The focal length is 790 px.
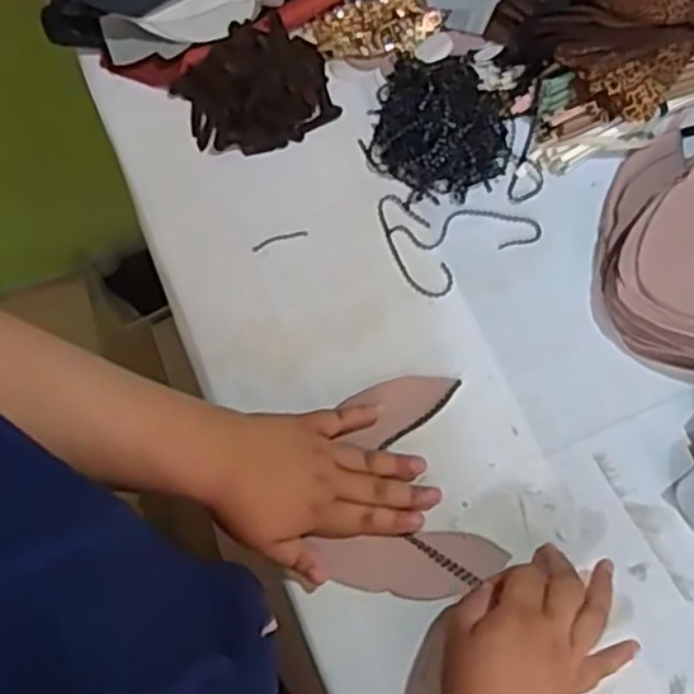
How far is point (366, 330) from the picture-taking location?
2.106ft

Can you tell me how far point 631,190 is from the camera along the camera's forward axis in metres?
0.683

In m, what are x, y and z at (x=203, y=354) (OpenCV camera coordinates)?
(-0.113, 0.005, 0.638)

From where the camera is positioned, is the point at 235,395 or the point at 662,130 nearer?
the point at 235,395

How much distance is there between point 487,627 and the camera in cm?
52.1

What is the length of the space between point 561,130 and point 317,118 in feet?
0.729

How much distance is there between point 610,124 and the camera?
0.682 m

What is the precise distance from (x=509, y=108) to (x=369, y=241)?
0.188 metres

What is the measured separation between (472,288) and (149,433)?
0.307 metres

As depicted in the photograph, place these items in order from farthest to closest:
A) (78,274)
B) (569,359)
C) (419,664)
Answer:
1. (78,274)
2. (569,359)
3. (419,664)

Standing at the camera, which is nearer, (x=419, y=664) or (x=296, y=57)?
(x=419, y=664)

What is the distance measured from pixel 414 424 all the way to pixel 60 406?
0.281m

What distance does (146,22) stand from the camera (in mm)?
706

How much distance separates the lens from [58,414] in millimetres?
449

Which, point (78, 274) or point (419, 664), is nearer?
point (419, 664)

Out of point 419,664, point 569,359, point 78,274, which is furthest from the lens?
point 78,274

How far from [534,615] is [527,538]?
0.280 ft

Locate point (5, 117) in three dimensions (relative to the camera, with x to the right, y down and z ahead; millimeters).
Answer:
(-423, -287, 979)

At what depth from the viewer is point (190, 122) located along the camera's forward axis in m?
0.716

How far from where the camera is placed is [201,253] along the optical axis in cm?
66.9

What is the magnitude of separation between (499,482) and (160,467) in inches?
10.33

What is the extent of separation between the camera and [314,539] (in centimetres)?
60.0

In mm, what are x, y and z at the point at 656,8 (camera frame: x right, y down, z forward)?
(272, -297, 655)
